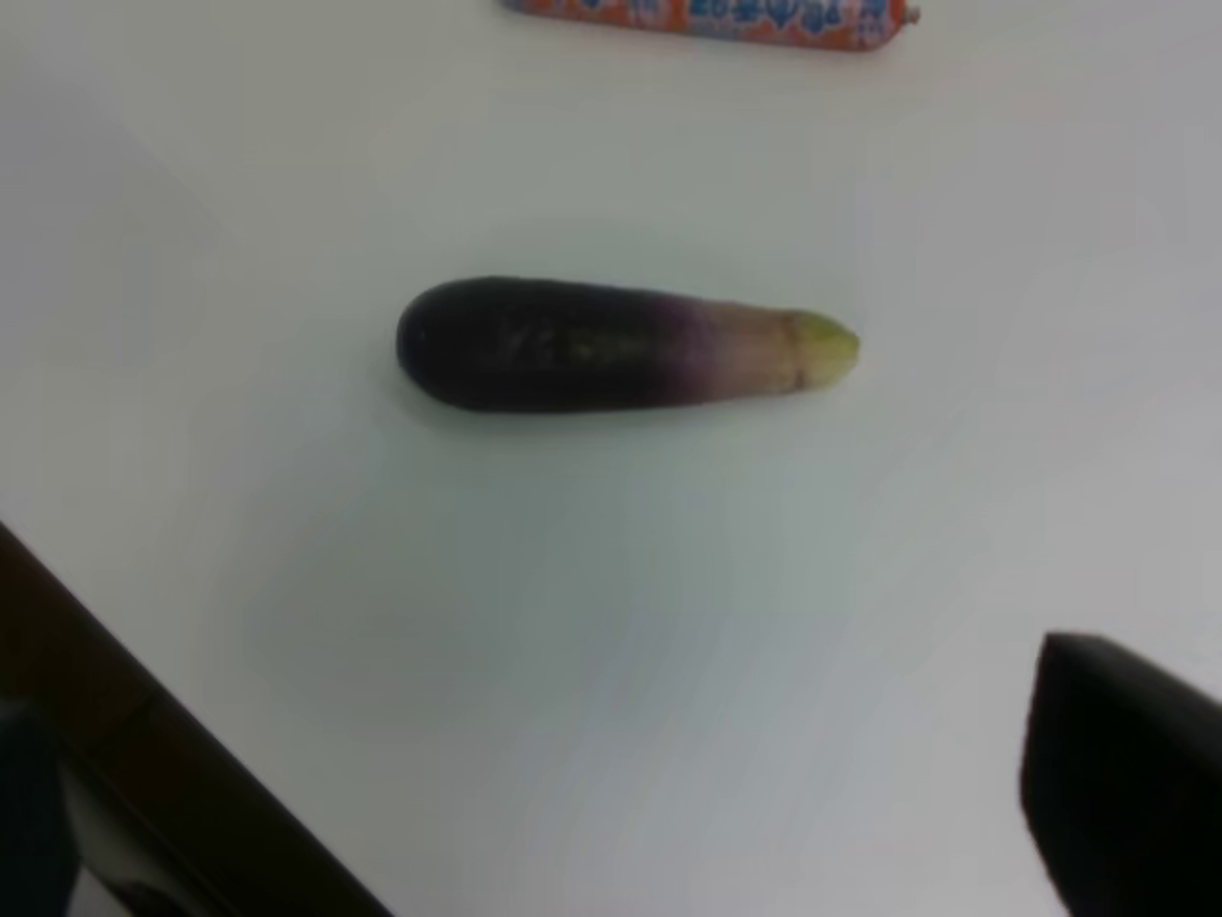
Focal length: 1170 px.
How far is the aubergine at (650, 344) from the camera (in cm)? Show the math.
True size ≈ 15.7 cm
Endpoints: (398, 344), (858, 344)
Apparent size = 858 − 398 = 460 px
Depth = focal length × true size / apparent size = 1170 × 15.7 / 460 = 39.9 cm
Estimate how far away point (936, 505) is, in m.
0.398
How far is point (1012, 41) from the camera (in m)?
0.484
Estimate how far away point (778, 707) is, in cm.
36.8
